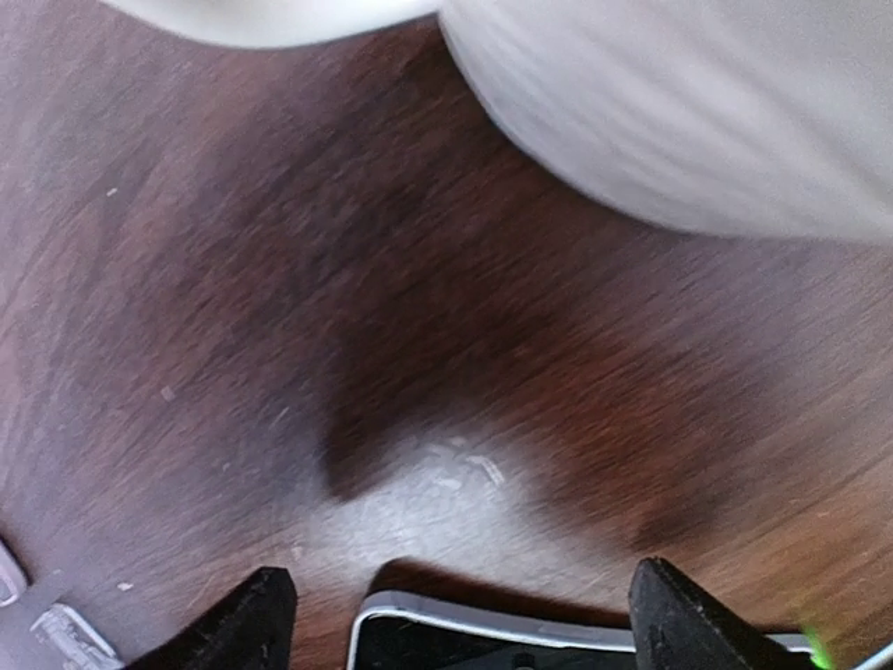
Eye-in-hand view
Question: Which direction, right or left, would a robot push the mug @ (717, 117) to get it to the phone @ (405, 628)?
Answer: left

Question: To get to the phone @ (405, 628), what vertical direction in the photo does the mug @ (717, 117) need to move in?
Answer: down

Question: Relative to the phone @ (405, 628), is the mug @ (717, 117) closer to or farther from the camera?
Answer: closer

